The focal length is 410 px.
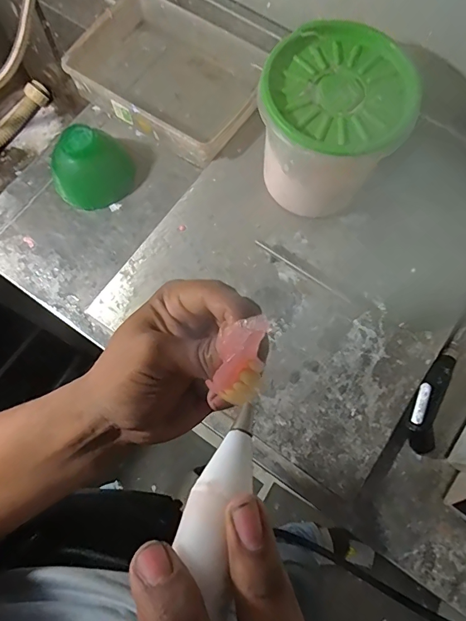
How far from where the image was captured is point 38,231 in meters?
0.61

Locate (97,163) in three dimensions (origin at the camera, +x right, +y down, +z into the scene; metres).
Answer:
(-0.195, -0.213, 0.597)

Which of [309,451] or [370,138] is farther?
[309,451]

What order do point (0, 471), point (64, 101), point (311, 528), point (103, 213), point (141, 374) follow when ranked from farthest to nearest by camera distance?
point (311, 528) > point (64, 101) > point (103, 213) > point (0, 471) > point (141, 374)

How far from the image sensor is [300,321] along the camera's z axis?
1.836 feet

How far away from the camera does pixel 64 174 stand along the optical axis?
0.59 m

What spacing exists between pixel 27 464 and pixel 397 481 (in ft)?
1.44

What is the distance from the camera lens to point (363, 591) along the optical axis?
1.23 meters

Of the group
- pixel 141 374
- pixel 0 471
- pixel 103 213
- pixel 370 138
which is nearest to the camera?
pixel 141 374

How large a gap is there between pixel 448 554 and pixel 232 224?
1.644ft

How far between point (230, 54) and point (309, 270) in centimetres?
37.1

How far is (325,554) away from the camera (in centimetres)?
123.5

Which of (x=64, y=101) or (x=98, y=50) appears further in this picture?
(x=64, y=101)

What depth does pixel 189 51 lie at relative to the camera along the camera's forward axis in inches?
26.14

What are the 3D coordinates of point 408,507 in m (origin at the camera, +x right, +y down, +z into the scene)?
(0.219, 0.245, 0.516)

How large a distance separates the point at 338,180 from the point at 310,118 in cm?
12.9

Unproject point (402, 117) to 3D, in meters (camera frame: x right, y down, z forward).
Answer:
(0.187, -0.212, 0.457)

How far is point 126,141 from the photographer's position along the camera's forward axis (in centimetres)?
64.8

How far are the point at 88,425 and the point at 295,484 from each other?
0.35 m

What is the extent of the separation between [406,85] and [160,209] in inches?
14.01

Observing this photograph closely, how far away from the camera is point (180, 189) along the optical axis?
622 mm

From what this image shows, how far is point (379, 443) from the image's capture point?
1.695ft

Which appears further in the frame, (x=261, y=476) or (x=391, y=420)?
(x=261, y=476)
